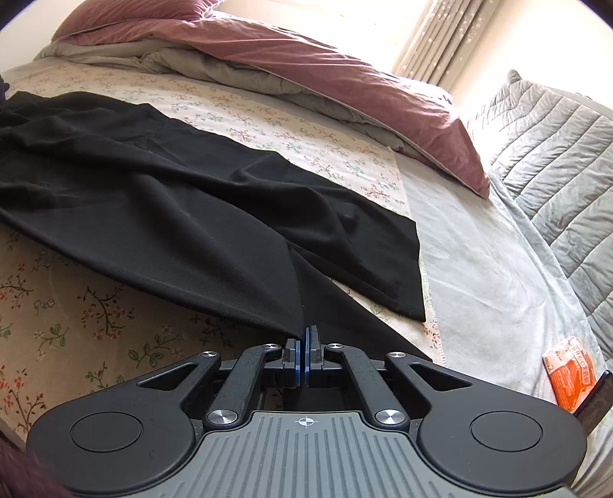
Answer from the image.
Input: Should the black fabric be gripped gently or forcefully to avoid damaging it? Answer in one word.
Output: Gently
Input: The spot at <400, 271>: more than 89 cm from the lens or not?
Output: no
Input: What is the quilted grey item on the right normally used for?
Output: It is normally used as a soft covering or padding for comfort and warmth.
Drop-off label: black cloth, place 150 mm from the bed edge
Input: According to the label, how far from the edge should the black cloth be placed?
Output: 150 mm
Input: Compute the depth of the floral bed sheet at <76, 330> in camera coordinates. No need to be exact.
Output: 17 cm
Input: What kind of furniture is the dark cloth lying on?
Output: A bed
